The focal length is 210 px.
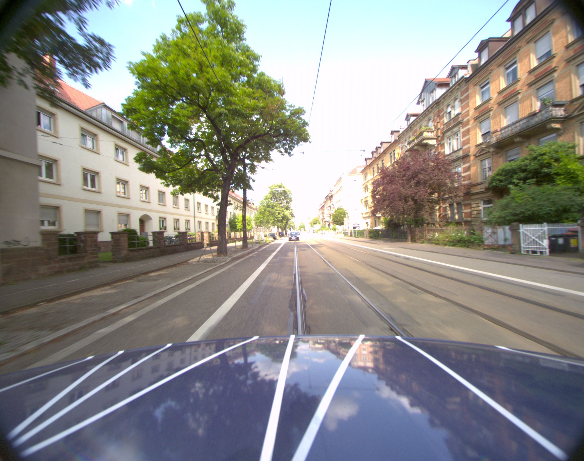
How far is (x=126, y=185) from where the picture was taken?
1849cm

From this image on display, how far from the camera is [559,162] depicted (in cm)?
1205

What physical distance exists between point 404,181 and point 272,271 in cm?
1673

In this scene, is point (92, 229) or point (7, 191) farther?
point (92, 229)

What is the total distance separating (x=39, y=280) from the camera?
23.3 ft

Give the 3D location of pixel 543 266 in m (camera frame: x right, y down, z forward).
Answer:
(9.34, 1.27, 7.65)

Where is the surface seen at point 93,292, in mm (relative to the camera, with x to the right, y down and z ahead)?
(-5935, 1763, 6099)

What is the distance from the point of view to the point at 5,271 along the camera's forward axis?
6297 millimetres

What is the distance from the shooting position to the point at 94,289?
6313 millimetres

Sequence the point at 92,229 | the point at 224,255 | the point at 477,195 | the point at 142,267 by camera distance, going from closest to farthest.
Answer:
the point at 142,267 → the point at 224,255 → the point at 92,229 → the point at 477,195

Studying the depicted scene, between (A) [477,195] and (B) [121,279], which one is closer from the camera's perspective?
(B) [121,279]

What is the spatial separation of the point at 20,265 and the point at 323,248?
52.8ft

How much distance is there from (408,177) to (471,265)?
12319 mm

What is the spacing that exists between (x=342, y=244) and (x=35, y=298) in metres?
20.2

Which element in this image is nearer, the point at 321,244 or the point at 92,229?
the point at 92,229

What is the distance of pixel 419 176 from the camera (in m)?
17.1

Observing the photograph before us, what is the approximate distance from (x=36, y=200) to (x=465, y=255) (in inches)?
751

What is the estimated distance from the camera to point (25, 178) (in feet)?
22.6

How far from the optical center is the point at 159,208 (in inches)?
894

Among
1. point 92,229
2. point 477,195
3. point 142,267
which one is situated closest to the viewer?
point 142,267

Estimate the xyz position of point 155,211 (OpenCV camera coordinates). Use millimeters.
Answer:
(-14807, -2241, 22080)

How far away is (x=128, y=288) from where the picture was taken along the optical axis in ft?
21.9

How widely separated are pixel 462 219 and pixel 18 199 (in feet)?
99.0
